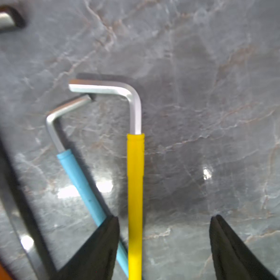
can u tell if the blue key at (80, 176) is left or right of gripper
left
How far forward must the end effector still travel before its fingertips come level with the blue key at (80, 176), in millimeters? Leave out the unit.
11
